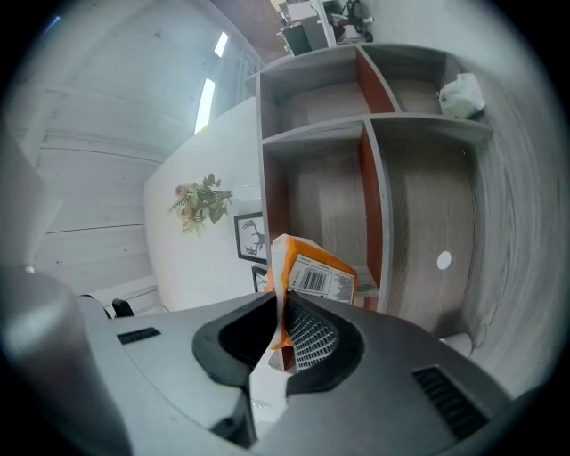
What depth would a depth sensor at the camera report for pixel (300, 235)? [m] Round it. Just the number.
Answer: 0.39
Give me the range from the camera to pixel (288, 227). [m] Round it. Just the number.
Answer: 0.38
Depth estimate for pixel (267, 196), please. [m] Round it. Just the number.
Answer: 0.28
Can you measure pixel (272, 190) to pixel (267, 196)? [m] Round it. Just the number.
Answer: 0.03
